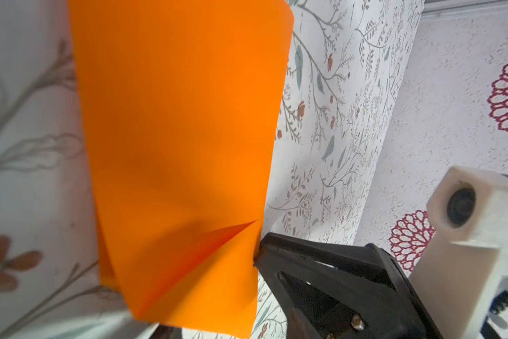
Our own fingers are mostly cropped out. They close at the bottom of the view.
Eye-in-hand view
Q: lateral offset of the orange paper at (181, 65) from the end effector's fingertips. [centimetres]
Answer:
1.7 centimetres left.
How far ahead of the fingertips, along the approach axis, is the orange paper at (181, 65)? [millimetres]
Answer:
23 millimetres.
